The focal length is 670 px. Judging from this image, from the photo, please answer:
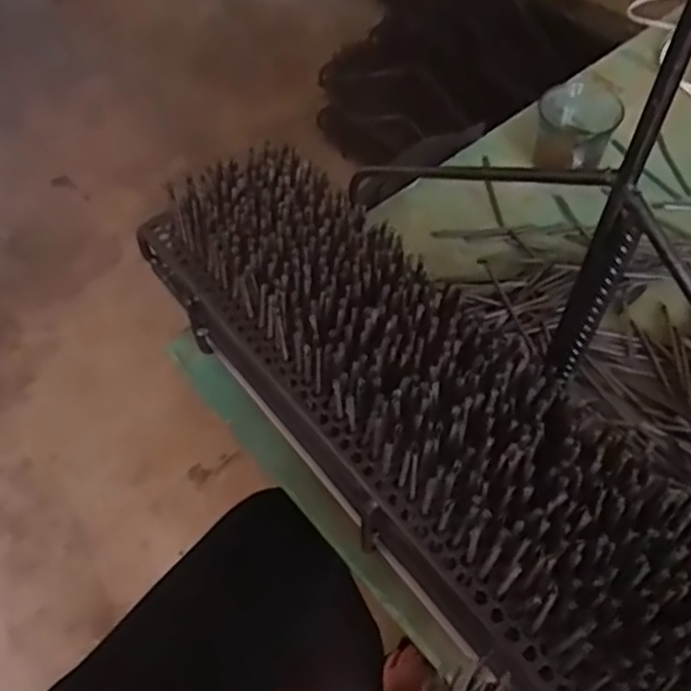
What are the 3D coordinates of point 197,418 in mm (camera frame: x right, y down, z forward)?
(-267, 132, 1212)

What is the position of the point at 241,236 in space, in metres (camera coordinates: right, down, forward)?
(-0.074, -0.077, 0.476)

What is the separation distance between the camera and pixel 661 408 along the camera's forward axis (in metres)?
0.506

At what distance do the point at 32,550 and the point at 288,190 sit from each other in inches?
35.13

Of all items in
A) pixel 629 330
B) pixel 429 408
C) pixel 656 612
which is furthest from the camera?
pixel 629 330

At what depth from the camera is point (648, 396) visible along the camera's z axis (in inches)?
20.34

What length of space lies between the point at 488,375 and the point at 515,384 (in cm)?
1.7

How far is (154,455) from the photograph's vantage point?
1.181m

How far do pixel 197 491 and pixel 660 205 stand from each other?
847 mm

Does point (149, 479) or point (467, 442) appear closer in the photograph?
point (467, 442)

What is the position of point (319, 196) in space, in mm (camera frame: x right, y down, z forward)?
(-19, -111, 501)

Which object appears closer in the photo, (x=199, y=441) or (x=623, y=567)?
(x=623, y=567)

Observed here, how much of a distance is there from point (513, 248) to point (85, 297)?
1085 mm

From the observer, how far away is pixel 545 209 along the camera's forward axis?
0.669 m

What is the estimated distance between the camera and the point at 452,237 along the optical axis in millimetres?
641

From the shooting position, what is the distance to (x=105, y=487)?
1150 millimetres

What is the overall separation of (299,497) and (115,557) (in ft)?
2.427

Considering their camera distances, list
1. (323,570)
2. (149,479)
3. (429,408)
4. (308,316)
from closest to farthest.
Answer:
(429,408) < (308,316) < (323,570) < (149,479)

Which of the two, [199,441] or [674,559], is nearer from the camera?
[674,559]

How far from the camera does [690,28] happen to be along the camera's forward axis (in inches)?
10.28

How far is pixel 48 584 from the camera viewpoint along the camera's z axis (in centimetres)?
108.2

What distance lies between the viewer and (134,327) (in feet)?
4.423

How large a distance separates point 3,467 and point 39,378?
208 mm
